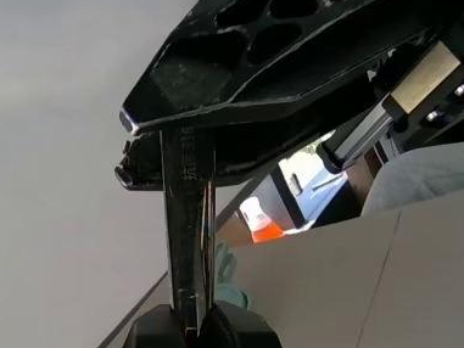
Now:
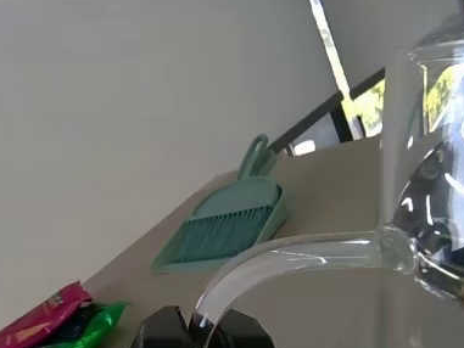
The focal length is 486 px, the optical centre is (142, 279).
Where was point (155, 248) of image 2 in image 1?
hidden
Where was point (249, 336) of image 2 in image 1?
on the gripper
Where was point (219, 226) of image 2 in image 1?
hidden
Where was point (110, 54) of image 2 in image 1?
[71, 155]
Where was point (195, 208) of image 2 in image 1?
hidden
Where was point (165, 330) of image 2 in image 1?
on the gripper
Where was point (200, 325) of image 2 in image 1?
on the gripper
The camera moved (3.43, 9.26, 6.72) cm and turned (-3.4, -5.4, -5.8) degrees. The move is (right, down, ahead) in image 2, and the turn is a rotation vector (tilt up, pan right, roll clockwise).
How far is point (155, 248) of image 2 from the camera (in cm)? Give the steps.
Match in image 1: hidden, so can't triangulate
Depth ≈ 61.2 cm
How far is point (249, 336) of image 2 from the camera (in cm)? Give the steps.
Match in image 1: it moves with the camera, so can't triangulate
Depth ≈ 7.8 cm
